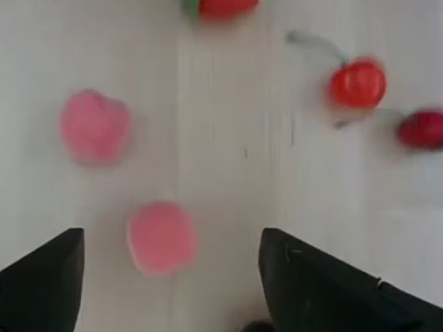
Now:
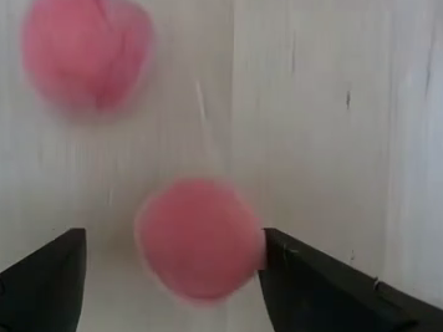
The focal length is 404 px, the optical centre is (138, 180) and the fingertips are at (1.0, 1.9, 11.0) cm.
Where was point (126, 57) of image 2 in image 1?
[116, 132]
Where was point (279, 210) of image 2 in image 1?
[209, 219]
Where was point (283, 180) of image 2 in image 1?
[210, 201]
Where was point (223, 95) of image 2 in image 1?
[173, 152]
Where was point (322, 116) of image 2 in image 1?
[231, 163]
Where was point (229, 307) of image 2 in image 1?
[179, 279]
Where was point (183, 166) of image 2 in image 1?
[151, 193]
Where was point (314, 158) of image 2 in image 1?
[228, 188]
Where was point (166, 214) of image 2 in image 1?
[141, 220]
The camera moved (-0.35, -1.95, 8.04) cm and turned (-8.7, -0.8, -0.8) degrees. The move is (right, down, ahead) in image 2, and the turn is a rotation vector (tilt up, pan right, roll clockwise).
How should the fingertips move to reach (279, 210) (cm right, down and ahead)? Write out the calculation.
Match in image 1: (209, 219)
Lens distortion: small
Corrected for the turn = (209, 219) rotated by (8.7, 0.8, 0.8) degrees = (214, 159)
Parallax in x = 214 - 279 = -65 px
Pixels from centre = 214 - 138 = 76 px
Depth = (focal length * move right - pixels from centre * move ahead) / parallax = (404 * (-0.35) - 76 * 8.04) / (-65) = (-141.4 - 611.04) / (-65) = -752.44 / (-65) = 11.6 cm
Right of the camera = (x - centre x) * depth / focal length = (279 - 138) * 11.6 / 404 = 4.0 cm
Down from the camera = (y - centre y) * depth / focal length = (210 - 180) * 11.6 / 404 = 0.9 cm
Offset = (right, down, depth) - fingertips = (4.0, 0.9, 11.6) - (1.0, 1.9, 11.0) = (3.0, -1.0, 0.6) cm
Is that point where the fingertips would close? maybe
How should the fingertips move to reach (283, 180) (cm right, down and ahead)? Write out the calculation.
Match in image 1: (210, 201)
Lens distortion: small
Corrected for the turn = (210, 201) rotated by (8.7, 0.8, 0.8) degrees = (216, 141)
Parallax in x = 216 - 283 = -67 px
Pixels from centre = 216 - 138 = 78 px
Depth = (focal length * move right - pixels from centre * move ahead) / parallax = (404 * (-0.35) - 78 * 8.04) / (-67) = (-141.4 - 627.12) / (-67) = -768.52 / (-67) = 11.5 cm
Right of the camera = (x - centre x) * depth / focal length = (283 - 138) * 11.5 / 404 = 4.1 cm
Down from the camera = (y - centre y) * depth / focal length = (180 - 180) * 11.5 / 404 = 0.0 cm
Offset = (right, down, depth) - fingertips = (4.1, 0.0, 11.5) - (1.0, 1.9, 11.0) = (3.1, -1.9, 0.5) cm
Is that point where the fingertips would close? maybe
